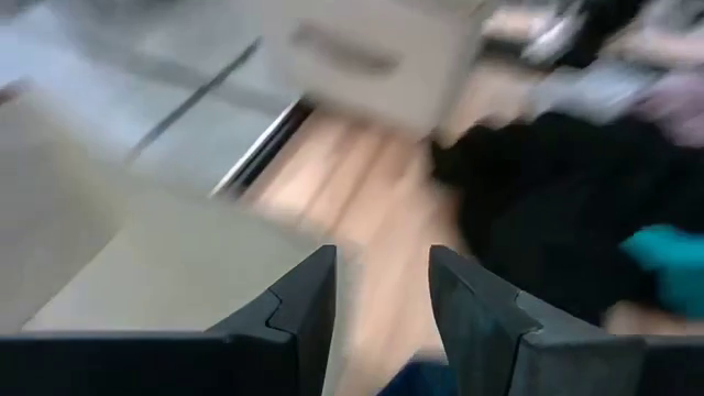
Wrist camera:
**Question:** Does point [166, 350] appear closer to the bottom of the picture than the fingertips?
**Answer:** yes

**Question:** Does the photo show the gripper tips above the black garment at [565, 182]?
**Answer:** no

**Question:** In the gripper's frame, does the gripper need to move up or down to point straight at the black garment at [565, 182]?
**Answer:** down

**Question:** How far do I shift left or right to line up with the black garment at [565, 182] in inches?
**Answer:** right 8.6in

